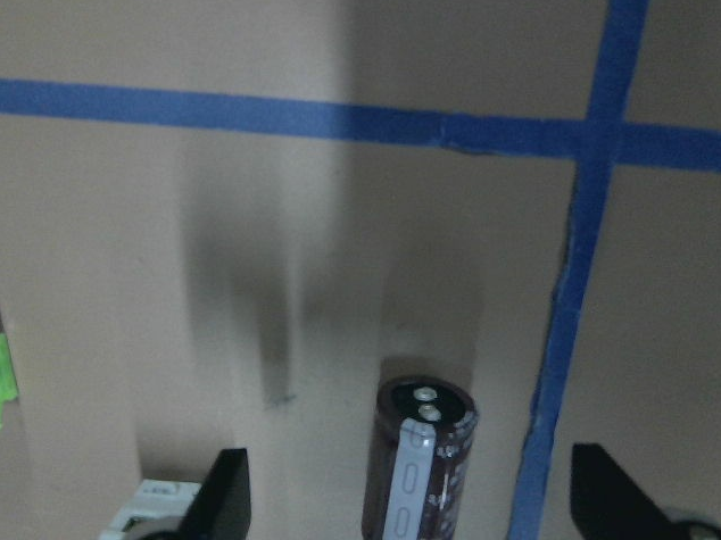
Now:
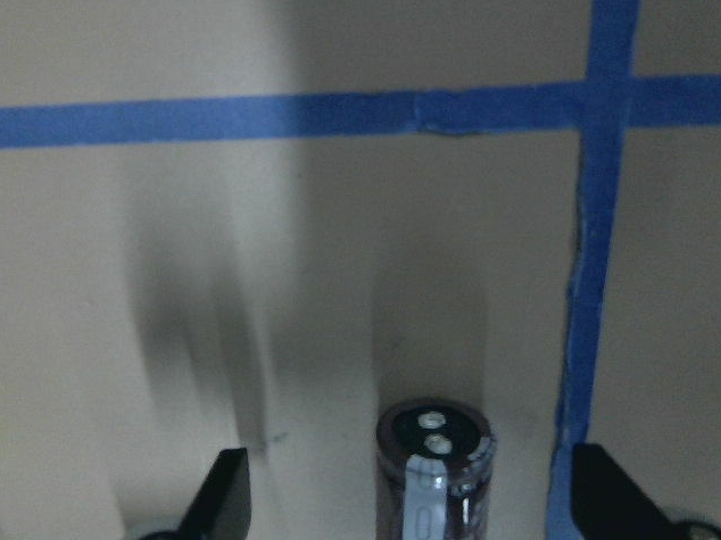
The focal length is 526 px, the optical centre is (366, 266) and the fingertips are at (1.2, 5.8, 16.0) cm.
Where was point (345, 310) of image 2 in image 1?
[362, 292]
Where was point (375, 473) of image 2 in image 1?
[370, 438]
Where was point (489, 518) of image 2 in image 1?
[464, 490]
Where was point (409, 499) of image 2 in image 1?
[400, 455]
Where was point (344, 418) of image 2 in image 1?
[348, 388]
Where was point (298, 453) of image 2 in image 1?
[304, 414]
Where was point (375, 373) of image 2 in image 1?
[380, 351]
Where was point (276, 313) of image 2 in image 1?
[304, 287]
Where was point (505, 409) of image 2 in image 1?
[489, 392]
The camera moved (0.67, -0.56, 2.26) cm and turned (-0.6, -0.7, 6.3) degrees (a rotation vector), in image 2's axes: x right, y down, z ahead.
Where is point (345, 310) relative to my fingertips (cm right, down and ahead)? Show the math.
Same point in image 1: (362, 292)
Lens distortion: small
With the camera's turn undone = (362, 292) rotated by (0.6, 0.7, -6.3) degrees = (371, 286)
Shift in x = 371 − 345 = 26 px
Pixels from centre = 371 − 366 = 5 px
Depth = (focal length × move right − pixels from centre × move ahead) ÷ shift = (526 × 0.67 − 5 × 2.26) ÷ 26 = (352.42 − 11.3) ÷ 26 = 341.12 ÷ 26 = 13.1 cm
Right of the camera = (x − centre x) × depth ÷ focal length = (345 − 366) × 13.1 ÷ 526 = -0.5 cm
Down from the camera = (y − centre y) × depth ÷ focal length = (310 − 266) × 13.1 ÷ 526 = 1.1 cm
From the fingertips = (right, down, depth) − fingertips = (-0.5, 1.1, 13.1) − (1.2, 5.8, 16.0) = (-1.7, -4.7, -2.9) cm
Between the fingers? no
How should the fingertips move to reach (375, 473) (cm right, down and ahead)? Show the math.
Same point in image 1: (370, 438)
Lens distortion: small
With the camera's turn undone = (370, 438) rotated by (0.6, 0.7, -6.3) degrees = (395, 430)
Shift in y = 430 − 473 = -43 px
Pixels from centre = 430 − 266 = 164 px
Depth = (focal length × move down − pixels from centre × move ahead) ÷ shift = (526 × (-0.56) − 164 × 2.26) ÷ (-43) = (-294.56 − 370.64) ÷ (-43) = -665.2 ÷ (-43) = 15.5 cm
Right of the camera = (x − centre x) × depth ÷ focal length = (375 − 366) × 15.5 ÷ 526 = 0.3 cm
Down from the camera = (y − centre y) × depth ÷ focal length = (473 − 266) × 15.5 ÷ 526 = 6.1 cm
From the fingertips = (right, down, depth) − fingertips = (0.3, 6.1, 15.5) − (1.2, 5.8, 16.0) = (-0.9, 0.3, -0.5) cm
Between the fingers? yes
